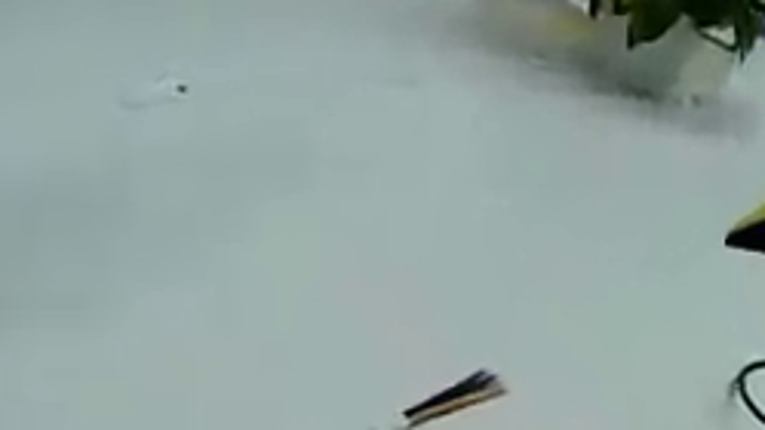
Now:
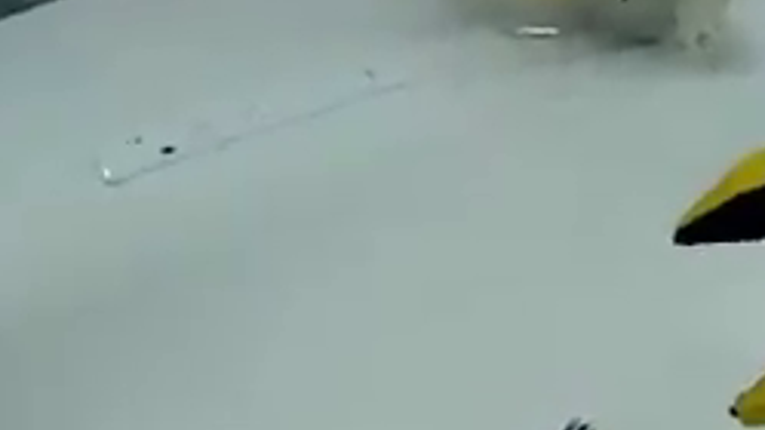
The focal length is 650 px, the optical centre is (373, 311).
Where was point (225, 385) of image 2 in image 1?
[189, 278]
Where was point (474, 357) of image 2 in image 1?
[409, 303]
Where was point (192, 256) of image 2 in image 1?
[185, 176]
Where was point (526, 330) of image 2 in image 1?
[461, 292]
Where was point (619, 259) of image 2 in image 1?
[560, 258]
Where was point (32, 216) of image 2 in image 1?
[53, 118]
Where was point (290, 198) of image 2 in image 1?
[282, 148]
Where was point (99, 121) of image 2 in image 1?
[129, 54]
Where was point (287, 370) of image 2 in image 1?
[245, 277]
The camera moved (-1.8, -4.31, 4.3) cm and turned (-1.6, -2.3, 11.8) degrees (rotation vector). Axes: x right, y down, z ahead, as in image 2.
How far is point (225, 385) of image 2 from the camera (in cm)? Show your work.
In image 1: (189, 278)
Lens distortion: small
With the camera's turn undone = (189, 278) rotated by (1.6, 2.3, -11.8) degrees = (212, 296)
Disparity in y = 296 − 385 = -89 px
Pixels from centre = 296 − 311 = -15 px
Depth = (focal length × move down − pixels from centre × move ahead) / disparity = (650 × (-4.31) − (-15) × 4.3) / (-89) = (-2801.5 − (-64.5)) / (-89) = -2737 / (-89) = 30.8 cm
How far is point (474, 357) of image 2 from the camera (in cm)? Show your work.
In image 1: (409, 303)
Lens distortion: small
With the camera's turn undone = (409, 303) rotated by (1.6, 2.3, -11.8) degrees = (431, 275)
Disparity in y = 275 − 357 = -82 px
Pixels from centre = 275 − 311 = -36 px
Depth = (focal length × move down − pixels from centre × move ahead) / disparity = (650 × (-4.31) − (-36) × 4.3) / (-82) = (-2801.5 − (-154.8)) / (-82) = -2646.7 / (-82) = 32.3 cm
